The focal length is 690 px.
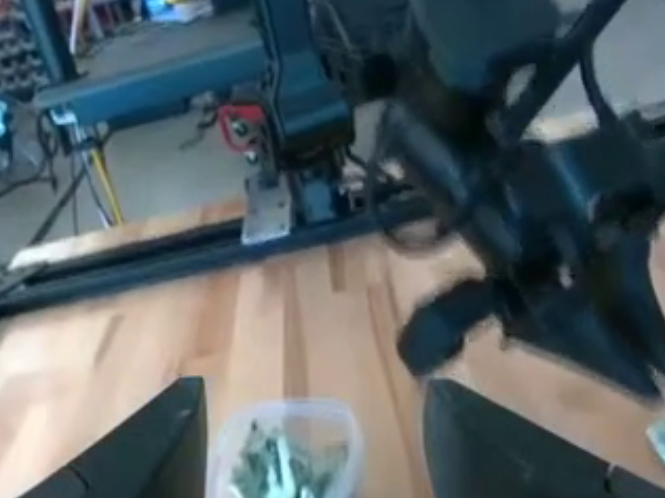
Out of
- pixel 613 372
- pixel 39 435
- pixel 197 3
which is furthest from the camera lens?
pixel 197 3

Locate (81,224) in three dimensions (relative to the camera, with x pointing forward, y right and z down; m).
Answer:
(3.177, -1.205, -0.118)

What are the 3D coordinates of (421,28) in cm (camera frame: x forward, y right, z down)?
(32.7, 4.0, -10.1)

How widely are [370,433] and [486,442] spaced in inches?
14.38

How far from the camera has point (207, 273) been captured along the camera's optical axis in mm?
674

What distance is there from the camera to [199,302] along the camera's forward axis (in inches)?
24.69

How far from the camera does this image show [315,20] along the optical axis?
43.2 centimetres

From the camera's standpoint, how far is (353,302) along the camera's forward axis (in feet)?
1.874

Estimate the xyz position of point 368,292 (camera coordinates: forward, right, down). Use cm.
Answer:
(57.9, 2.8, 3.7)

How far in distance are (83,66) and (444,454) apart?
3.558ft

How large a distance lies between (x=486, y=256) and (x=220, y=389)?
0.778 feet

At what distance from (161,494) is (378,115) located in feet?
1.231

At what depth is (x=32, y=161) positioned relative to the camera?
387.0 centimetres

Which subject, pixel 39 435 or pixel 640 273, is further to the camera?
pixel 39 435

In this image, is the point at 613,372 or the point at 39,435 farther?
the point at 39,435

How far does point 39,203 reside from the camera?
11.759ft

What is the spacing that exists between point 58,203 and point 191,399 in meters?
3.646

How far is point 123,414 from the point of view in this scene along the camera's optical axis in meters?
0.503

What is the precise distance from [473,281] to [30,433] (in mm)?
368

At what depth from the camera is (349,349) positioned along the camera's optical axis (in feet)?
1.699

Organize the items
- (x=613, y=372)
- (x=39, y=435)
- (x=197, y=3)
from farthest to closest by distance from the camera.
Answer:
1. (x=197, y=3)
2. (x=39, y=435)
3. (x=613, y=372)

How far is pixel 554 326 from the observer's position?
347mm

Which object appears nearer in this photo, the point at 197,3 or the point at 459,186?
the point at 459,186
